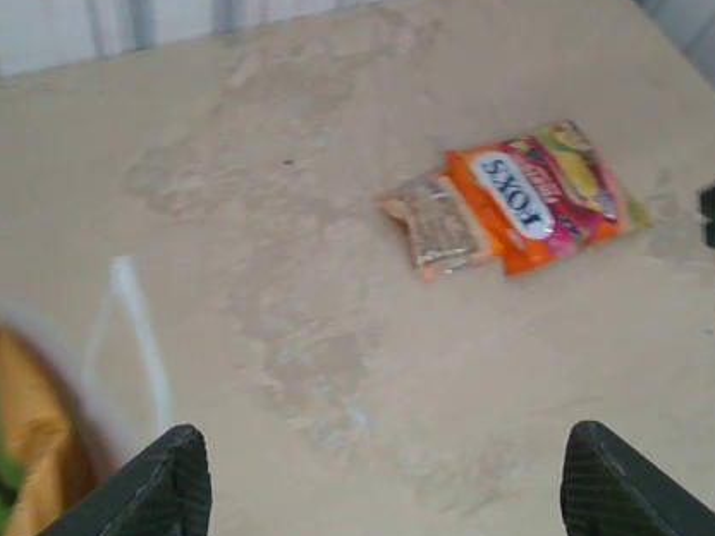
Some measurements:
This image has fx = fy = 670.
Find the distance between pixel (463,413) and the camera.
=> Approx. 51.7 centimetres.
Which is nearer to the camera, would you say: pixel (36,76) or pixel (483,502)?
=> Pixel (483,502).
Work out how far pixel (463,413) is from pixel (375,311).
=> Approx. 10.4 centimetres.
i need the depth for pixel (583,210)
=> Approx. 60.0 centimetres.
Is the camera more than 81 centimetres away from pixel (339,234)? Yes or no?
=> No.
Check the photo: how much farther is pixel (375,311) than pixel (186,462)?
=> Approx. 45.1 centimetres.
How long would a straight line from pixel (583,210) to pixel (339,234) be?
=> Approx. 22.3 centimetres.
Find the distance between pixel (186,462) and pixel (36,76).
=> Approx. 59.6 centimetres.
